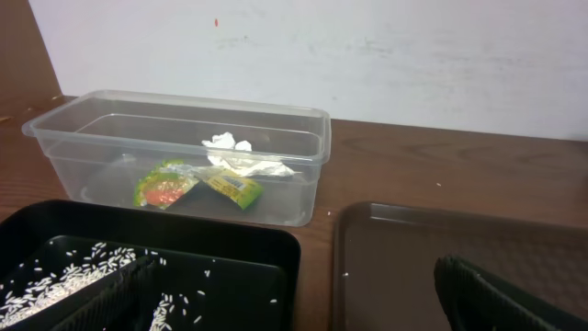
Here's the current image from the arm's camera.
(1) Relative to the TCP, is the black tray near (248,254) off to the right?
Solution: no
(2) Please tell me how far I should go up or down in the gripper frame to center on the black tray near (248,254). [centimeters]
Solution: 13.3 centimeters down
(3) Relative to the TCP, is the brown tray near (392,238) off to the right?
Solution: yes
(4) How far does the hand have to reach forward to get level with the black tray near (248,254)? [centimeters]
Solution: 15.2 centimeters
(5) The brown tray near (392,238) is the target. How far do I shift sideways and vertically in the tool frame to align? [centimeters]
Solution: 11.0 centimeters to the right, 14.9 centimeters down
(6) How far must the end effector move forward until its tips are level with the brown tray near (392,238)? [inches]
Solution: 7.7 inches
